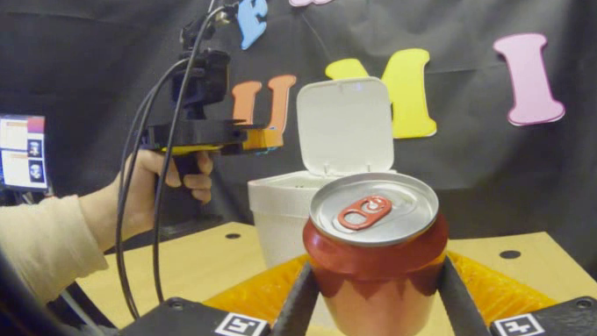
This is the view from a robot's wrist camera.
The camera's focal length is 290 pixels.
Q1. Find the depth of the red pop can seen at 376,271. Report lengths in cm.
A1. Roughly 9.7 centimeters

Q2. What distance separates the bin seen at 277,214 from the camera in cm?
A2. Roughly 38.9 centimeters

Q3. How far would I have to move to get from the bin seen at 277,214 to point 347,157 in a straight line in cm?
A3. Roughly 21.0 centimeters

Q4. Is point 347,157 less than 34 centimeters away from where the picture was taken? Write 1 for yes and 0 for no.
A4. 0

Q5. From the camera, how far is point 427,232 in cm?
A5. Roughly 10.0 centimeters

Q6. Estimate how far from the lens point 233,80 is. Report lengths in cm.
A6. Roughly 116.7 centimeters

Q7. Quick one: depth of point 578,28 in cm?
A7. Roughly 38.8 centimeters

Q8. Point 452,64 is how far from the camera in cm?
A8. Roughly 67.4 centimeters

